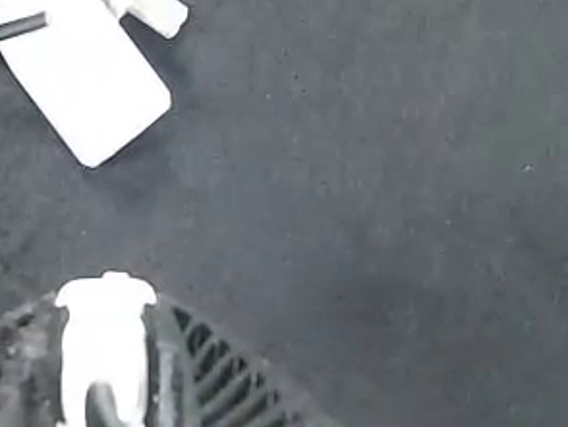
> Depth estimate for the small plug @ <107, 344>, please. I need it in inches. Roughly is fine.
Roughly 5 in.
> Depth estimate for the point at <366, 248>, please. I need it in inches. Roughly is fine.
Roughly 10 in.
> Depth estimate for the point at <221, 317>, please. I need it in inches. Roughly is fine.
Roughly 10 in.
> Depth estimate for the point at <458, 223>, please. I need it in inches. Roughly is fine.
Roughly 11 in.
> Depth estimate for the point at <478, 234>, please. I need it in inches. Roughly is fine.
Roughly 11 in.
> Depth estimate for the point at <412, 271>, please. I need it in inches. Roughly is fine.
Roughly 11 in.
